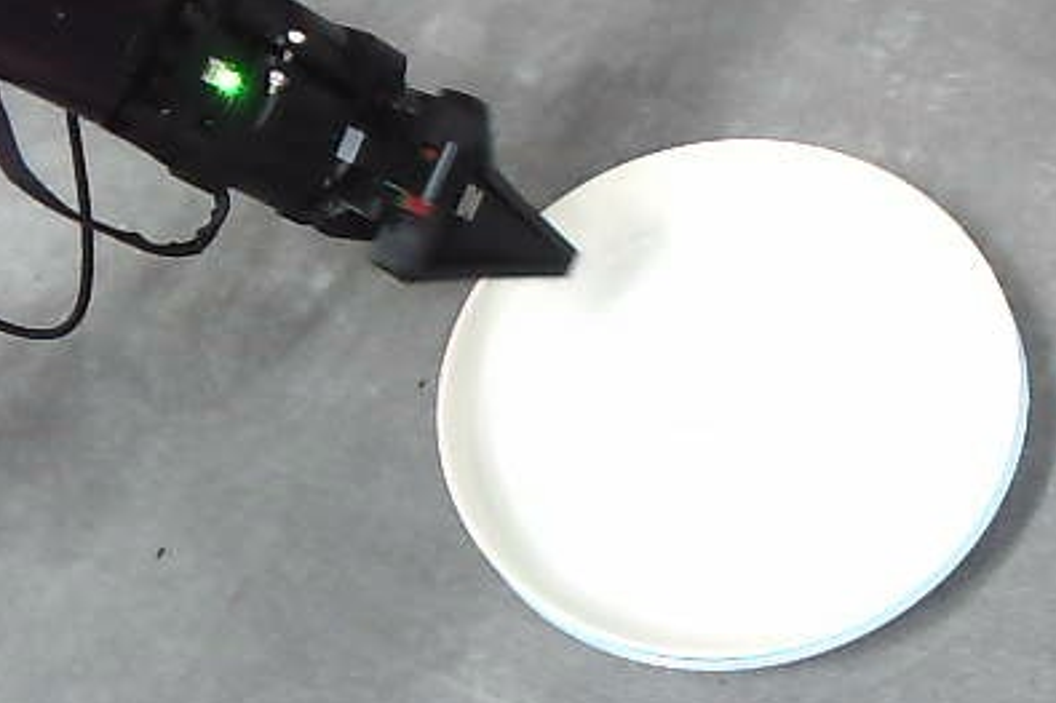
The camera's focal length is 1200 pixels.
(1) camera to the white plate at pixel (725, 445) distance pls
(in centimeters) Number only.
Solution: 43.8
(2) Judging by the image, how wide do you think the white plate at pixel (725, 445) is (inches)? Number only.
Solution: 8.1
